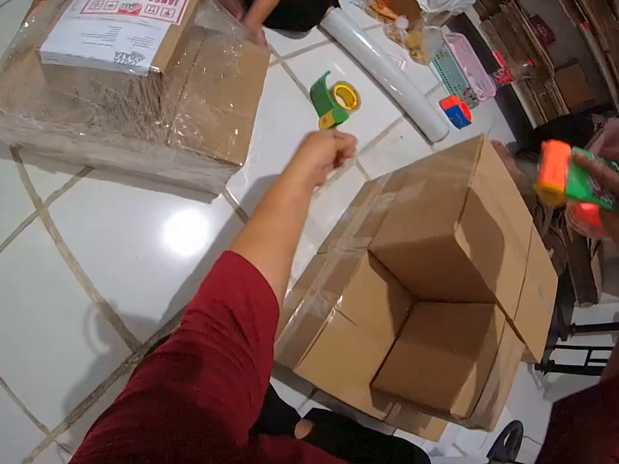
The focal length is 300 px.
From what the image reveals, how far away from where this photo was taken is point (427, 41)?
0.87 meters

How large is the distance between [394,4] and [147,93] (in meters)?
1.06

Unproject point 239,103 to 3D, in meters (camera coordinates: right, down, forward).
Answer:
(-0.097, -0.175, 0.382)

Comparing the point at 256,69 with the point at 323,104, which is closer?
the point at 256,69

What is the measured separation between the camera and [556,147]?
242 mm

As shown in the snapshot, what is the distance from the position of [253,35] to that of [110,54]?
274 millimetres

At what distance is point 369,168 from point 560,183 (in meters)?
0.53

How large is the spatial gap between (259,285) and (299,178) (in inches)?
5.38

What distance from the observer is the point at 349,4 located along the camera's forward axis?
0.80 metres

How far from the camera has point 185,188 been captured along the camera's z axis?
1.683ft

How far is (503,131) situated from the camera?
1.16m

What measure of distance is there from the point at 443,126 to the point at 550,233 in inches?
23.55

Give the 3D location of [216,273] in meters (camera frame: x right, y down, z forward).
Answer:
(-0.096, 0.044, 0.304)

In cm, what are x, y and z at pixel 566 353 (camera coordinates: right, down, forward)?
(138.6, 70.7, 110.6)

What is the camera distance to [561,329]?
1.22 metres

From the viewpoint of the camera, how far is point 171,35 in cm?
25.4

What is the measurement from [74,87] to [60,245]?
0.27 meters

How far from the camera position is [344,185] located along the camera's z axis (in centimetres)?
68.9

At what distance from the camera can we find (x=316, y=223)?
66.0 cm
